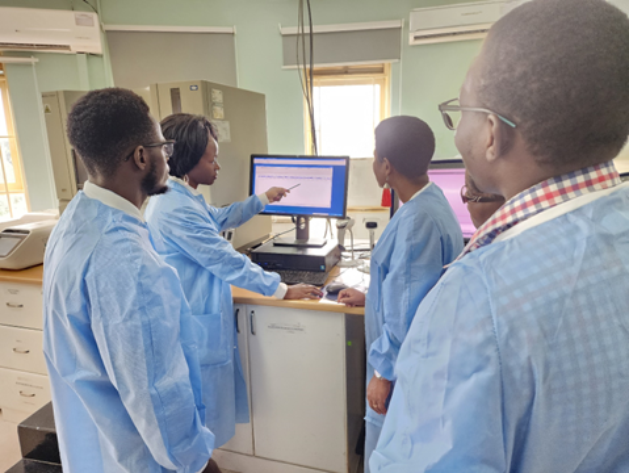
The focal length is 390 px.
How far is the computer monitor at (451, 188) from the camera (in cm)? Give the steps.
Edge pixels: (451, 159), (465, 238)
Physical size ≈ 36.0 cm
Apparent size = √((465 - 451)² + (238 - 159)²) = 80 px
Depth = focal length · physical size / apparent size = 390 · 36.0 / 80 = 175.5 cm
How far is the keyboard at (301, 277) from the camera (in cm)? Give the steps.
Edge pixels: (274, 270), (328, 273)
Physical size ≈ 23.5 cm
Apparent size = √((328 - 274)² + (273 - 270)²) = 54 px
Depth = focal length · physical size / apparent size = 390 · 23.5 / 54 = 169.7 cm
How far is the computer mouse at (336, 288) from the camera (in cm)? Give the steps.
Edge pixels: (327, 294), (345, 284)
Physical size ≈ 8.0 cm
Apparent size = √((345 - 327)² + (294 - 284)²) = 21 px
Depth = focal length · physical size / apparent size = 390 · 8.0 / 21 = 148.6 cm
